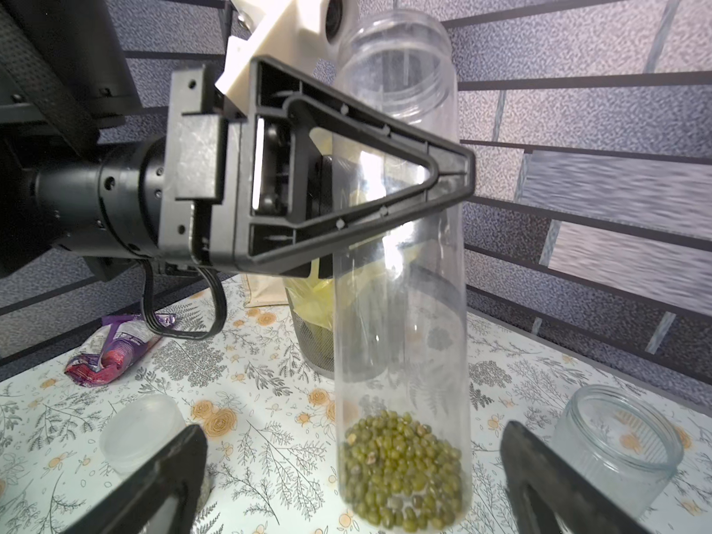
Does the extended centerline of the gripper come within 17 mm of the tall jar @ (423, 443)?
No.
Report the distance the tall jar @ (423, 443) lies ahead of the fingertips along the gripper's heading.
0.7 cm.
